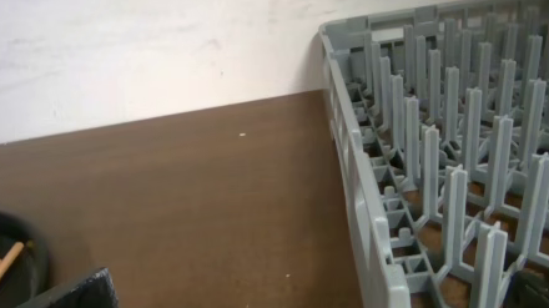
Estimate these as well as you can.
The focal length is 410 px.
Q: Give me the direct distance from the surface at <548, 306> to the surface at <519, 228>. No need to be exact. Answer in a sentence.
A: The surface at <548, 306> and the surface at <519, 228> are 0.23m apart.
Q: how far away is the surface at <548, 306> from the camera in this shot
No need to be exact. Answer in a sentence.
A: From the look of it, the surface at <548, 306> is 0.08m from the camera.
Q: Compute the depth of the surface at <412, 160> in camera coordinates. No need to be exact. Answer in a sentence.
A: The camera sees the surface at <412, 160> at a depth of 0.36m.
